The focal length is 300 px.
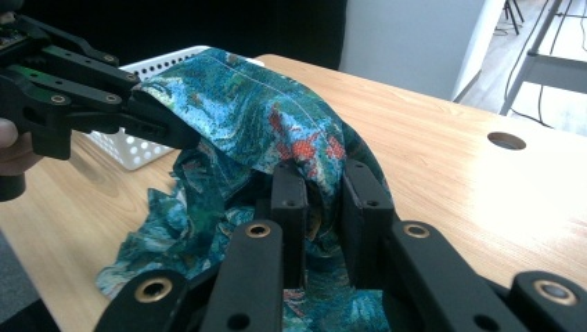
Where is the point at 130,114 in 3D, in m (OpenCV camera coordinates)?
(-0.089, -0.028, 0.165)

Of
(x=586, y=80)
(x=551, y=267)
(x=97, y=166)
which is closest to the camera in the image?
(x=551, y=267)

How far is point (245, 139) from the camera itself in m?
0.111

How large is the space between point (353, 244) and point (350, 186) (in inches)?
0.63

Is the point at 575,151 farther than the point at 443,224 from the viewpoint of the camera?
Yes

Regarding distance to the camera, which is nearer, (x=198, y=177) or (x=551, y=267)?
(x=198, y=177)

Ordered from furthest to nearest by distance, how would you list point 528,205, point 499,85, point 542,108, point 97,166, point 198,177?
point 499,85, point 542,108, point 97,166, point 528,205, point 198,177

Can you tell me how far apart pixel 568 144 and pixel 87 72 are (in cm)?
58.4

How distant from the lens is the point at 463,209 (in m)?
0.329

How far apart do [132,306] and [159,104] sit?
13.6 cm

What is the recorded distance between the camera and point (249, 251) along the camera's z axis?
0.062 m

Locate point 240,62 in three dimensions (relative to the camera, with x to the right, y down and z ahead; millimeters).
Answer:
(-25, -49, 142)

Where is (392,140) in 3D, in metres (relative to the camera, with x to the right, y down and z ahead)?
(0.146, -0.037, 0.441)

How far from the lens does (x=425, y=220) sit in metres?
0.314

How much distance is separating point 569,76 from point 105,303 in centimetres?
200.0

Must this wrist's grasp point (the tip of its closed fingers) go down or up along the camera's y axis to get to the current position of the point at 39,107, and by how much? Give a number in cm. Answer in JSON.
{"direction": "up", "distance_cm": 3.4}

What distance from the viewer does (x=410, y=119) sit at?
19.28 inches

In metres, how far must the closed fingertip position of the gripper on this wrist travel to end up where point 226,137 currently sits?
0.038

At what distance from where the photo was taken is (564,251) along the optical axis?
28.6cm

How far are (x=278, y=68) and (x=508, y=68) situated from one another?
2.620m

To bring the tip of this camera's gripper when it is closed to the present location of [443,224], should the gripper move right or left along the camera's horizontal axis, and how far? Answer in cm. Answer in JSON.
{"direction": "right", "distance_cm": 14.8}

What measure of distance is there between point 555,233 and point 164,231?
39.1 centimetres

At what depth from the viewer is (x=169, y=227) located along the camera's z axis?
29.0 centimetres

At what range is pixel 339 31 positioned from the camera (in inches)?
74.20

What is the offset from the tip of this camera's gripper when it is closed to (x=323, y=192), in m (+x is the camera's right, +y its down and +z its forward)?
(0.000, 0.002, -0.022)

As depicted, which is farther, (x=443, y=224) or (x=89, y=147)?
(x=89, y=147)

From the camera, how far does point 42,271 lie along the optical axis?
0.877 ft
